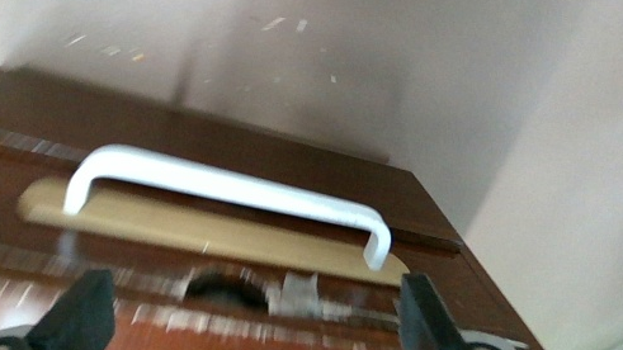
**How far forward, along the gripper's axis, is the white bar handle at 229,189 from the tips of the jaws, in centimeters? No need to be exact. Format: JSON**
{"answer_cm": 7}

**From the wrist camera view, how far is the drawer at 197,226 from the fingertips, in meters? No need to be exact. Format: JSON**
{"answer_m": 0.08}

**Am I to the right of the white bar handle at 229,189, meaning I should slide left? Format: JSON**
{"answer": true}

